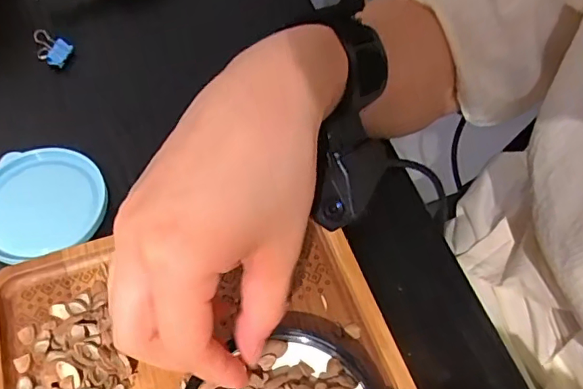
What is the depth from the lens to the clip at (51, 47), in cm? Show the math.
Edge pixels: (33, 34), (72, 56)
Real size across the line of sight ≈ 3.4 cm
Size in the image = √((72 − 33)² + (56 − 34)²) = 45 px
Focal length ≈ 500 px
Depth = focal length × real size ÷ size in the image = 500 × 3.4 ÷ 45 = 37.8 cm
